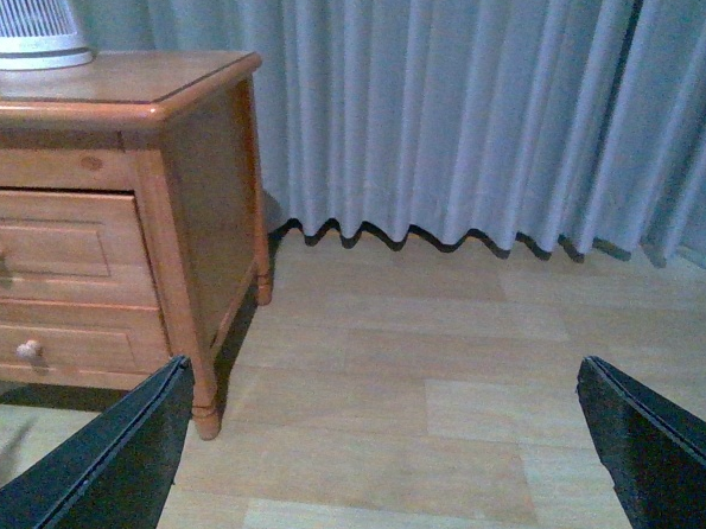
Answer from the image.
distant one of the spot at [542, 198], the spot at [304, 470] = The spot at [542, 198].
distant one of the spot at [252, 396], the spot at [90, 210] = The spot at [252, 396].
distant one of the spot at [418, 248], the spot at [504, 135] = The spot at [418, 248].
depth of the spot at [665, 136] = 102.0 cm.
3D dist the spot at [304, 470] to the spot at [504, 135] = 81.7 cm.
